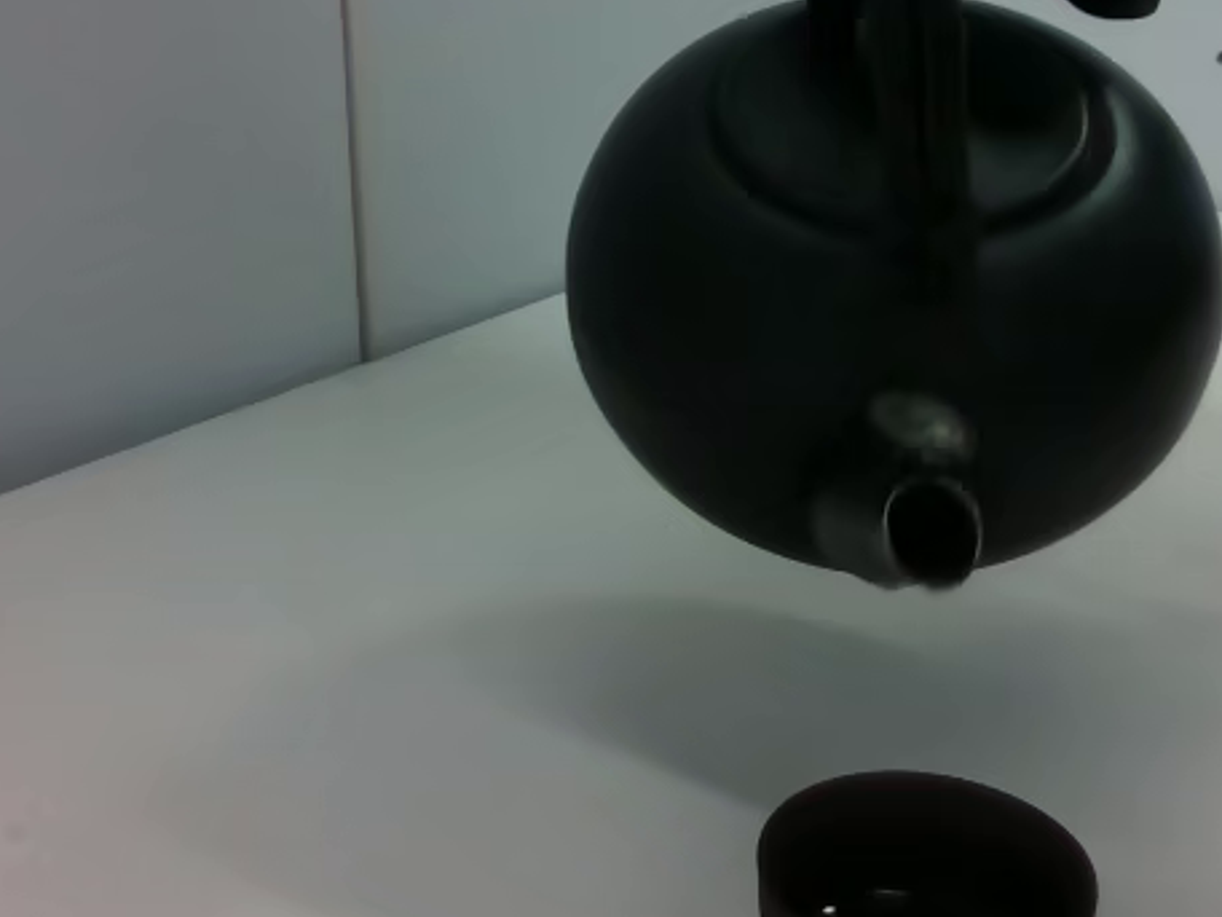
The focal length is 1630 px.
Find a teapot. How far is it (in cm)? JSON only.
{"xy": [899, 323], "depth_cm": 25.9}
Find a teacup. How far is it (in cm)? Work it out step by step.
Location: (925, 899)
Edge pixels: (757, 866), (1092, 866)
Span in pixels = 1092 - 757 = 335 px
True span: about 5.4 cm
Depth = focal length * true span / span in pixels = 1630 * 5.4 / 335 = 26.3 cm
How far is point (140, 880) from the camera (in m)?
0.31
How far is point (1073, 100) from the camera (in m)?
0.28
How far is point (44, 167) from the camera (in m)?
0.50
